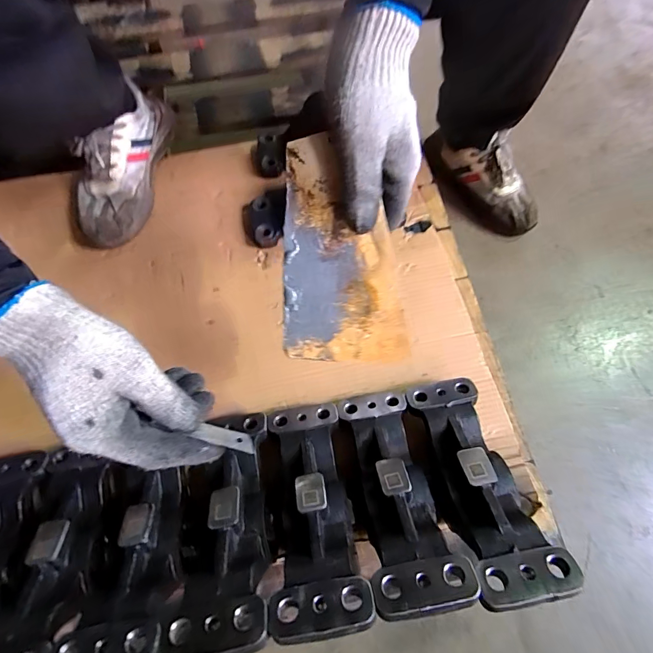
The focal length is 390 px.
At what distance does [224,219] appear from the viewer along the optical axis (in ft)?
1.91

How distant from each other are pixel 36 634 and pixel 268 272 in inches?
16.75

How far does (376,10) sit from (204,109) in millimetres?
503

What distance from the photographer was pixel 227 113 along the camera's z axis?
0.66 m

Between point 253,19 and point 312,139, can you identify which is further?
point 253,19

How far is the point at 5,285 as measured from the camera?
0.24 m

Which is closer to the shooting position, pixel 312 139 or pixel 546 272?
pixel 312 139

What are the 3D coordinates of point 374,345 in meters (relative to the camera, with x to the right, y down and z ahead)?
(0.040, 0.016, 0.327)

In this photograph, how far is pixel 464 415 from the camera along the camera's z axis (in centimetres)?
42.7

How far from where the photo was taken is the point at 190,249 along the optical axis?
0.56m

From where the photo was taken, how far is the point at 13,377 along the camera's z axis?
61.9 centimetres

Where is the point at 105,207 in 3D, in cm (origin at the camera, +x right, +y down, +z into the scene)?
(-31.1, -16.8, 54.3)

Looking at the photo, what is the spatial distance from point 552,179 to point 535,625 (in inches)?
29.12

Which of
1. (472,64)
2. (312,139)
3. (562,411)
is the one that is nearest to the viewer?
(312,139)

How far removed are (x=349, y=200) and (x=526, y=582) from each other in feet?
1.07

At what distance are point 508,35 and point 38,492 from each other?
0.67m

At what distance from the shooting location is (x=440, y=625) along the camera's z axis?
0.49 meters

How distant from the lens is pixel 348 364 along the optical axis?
497 millimetres

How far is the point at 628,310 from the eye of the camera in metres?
0.66

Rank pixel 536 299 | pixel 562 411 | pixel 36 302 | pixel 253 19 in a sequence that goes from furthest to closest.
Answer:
1. pixel 253 19
2. pixel 536 299
3. pixel 562 411
4. pixel 36 302

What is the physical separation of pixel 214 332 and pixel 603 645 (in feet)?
2.07

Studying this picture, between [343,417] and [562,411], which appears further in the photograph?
[562,411]

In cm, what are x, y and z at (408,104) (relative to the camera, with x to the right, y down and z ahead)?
(5.9, -16.1, 27.9)
